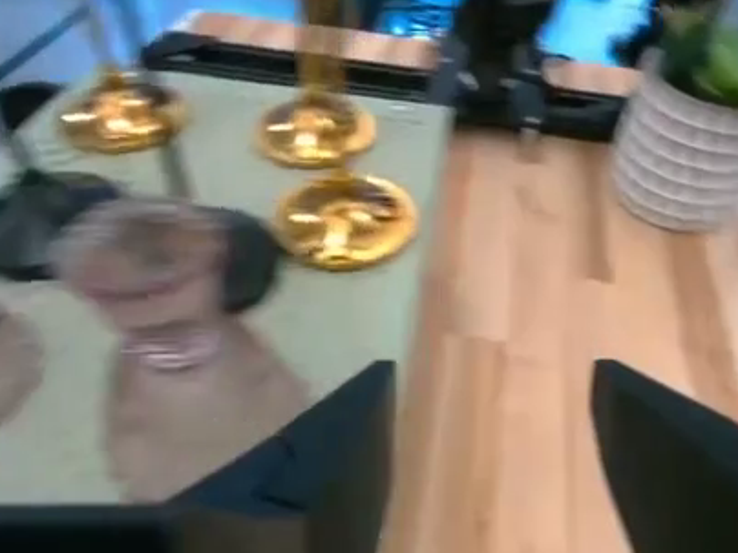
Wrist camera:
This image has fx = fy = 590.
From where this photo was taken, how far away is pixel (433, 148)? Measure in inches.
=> Estimated at 13.6 in.
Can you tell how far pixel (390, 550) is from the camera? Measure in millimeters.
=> 335 mm, roughly.
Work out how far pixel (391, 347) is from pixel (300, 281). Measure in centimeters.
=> approx 5.6 cm
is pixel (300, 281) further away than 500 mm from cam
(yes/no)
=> No
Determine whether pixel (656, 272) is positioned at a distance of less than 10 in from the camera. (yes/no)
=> No
